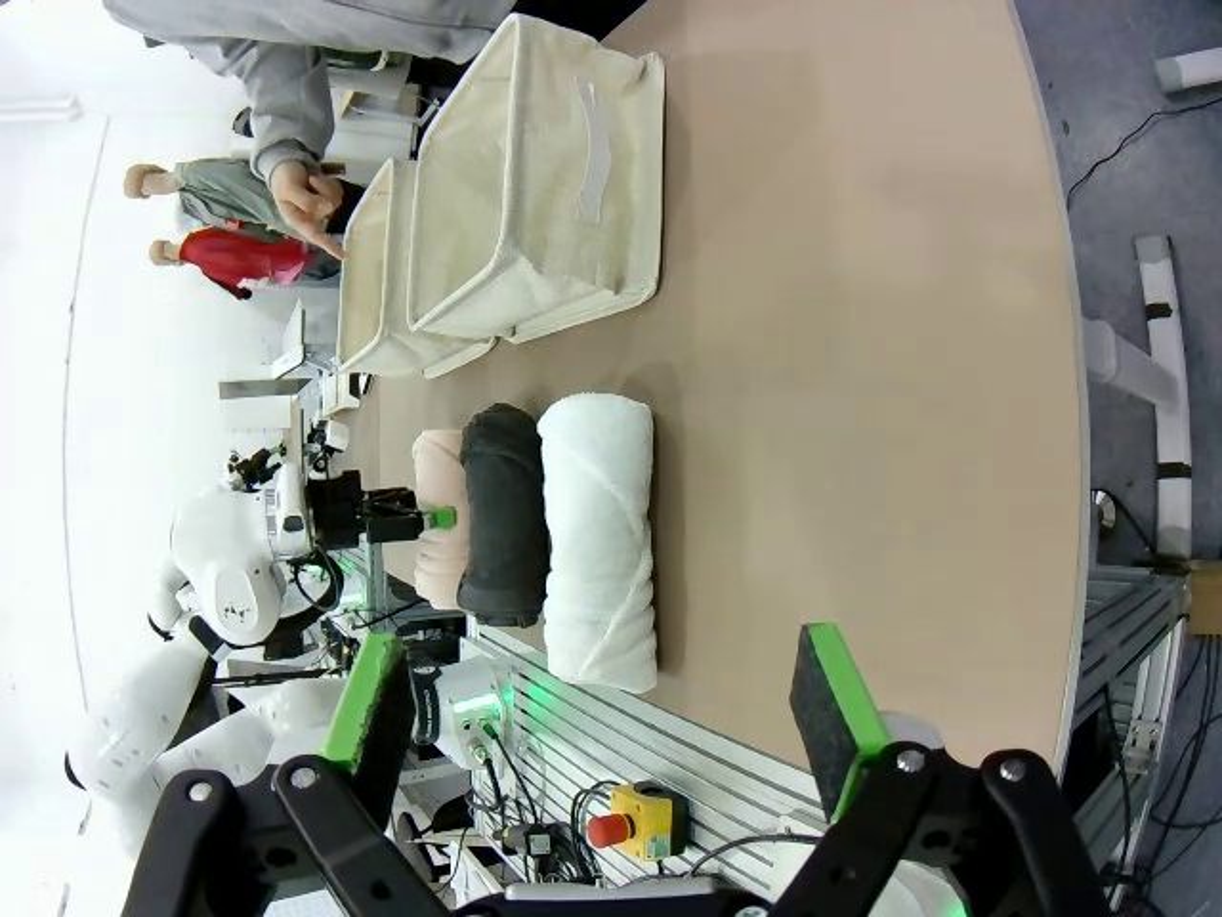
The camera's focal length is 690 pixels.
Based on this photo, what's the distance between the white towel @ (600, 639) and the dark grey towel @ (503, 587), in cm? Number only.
18.6

